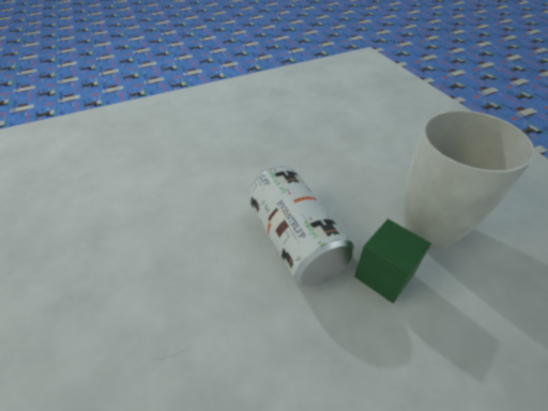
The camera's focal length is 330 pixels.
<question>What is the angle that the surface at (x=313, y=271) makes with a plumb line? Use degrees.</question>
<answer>roughly 0°</answer>
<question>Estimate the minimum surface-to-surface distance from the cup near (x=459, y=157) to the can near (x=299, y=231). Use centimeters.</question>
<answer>roughly 8 cm</answer>
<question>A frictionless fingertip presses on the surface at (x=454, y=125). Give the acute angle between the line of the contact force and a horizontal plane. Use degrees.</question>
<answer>roughly 1°</answer>
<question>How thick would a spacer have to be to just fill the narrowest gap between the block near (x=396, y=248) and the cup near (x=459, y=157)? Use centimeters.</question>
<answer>roughly 3 cm</answer>
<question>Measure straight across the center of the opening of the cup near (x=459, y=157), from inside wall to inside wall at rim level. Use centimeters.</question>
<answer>roughly 9 cm</answer>
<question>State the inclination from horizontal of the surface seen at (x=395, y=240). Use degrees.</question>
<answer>roughly 0°</answer>
